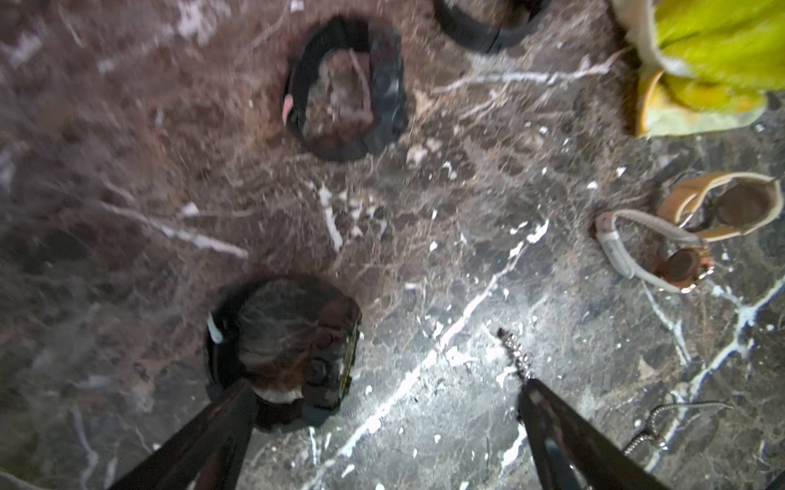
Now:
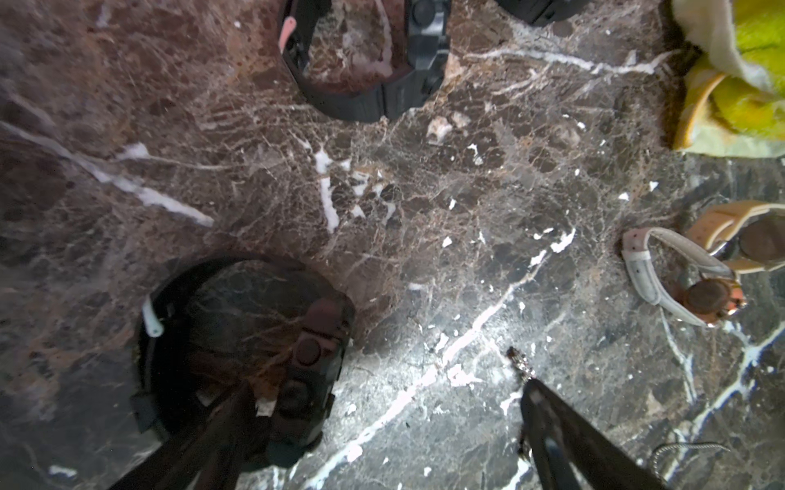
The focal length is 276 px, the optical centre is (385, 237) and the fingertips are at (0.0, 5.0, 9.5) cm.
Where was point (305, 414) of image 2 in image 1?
[325, 383]
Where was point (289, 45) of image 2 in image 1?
[290, 115]
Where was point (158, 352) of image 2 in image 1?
[220, 354]
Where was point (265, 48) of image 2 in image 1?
[272, 117]
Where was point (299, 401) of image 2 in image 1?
[320, 374]
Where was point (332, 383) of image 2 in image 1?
[347, 366]
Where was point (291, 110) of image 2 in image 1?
[297, 161]
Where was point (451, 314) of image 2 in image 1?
[443, 306]
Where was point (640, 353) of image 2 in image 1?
[627, 324]
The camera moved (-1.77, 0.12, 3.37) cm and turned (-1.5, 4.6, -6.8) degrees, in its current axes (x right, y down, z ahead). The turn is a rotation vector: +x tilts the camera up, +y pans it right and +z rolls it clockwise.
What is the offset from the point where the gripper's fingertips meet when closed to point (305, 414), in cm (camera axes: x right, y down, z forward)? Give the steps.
Match in image 1: (325, 383)
Lens distortion: small
Corrected for the turn = (325, 383) rotated by (1.5, -4.6, 6.8) degrees = (286, 368)
Disparity in y = 368 - 414 = -46 px
Pixels from centre = 368 - 237 = 131 px
Depth = (focal length * move down - pixels from centre * move ahead) / disparity = (276 * 0.12 - 131 * 3.37) / (-46) = (33.12 - 441.47) / (-46) = -408.35 / (-46) = 8.9 cm
Right of the camera: about -2.6 cm
Down from the camera: about 5.4 cm
Offset = (right, down, depth) - fingertips = (-2.6, 5.4, 8.9) - (0.0, 5.0, 9.5) = (-2.6, 0.4, -0.6) cm
Would the fingertips close on that exact spot? maybe
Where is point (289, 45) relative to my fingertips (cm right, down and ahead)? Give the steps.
Match in image 1: (290, 115)
Lens distortion: small
Corrected for the turn = (290, 115) rotated by (1.5, -4.6, 6.8) degrees = (280, 90)
Disparity in y = 90 - 45 = 45 px
Pixels from centre = 90 - 237 = -147 px
Depth = (focal length * move down - pixels from centre * move ahead) / disparity = (276 * 0.12 - (-147) * 3.37) / 45 = (33.12 - (-495.39)) / 45 = 528.51 / 45 = 11.7 cm
Right of the camera: about -4.1 cm
Down from the camera: about -7.6 cm
Offset = (right, down, depth) - fingertips = (-4.1, -7.6, 11.7) - (0.0, 5.0, 9.5) = (-4.1, -12.6, 2.2) cm
Would the fingertips close on that exact spot? no
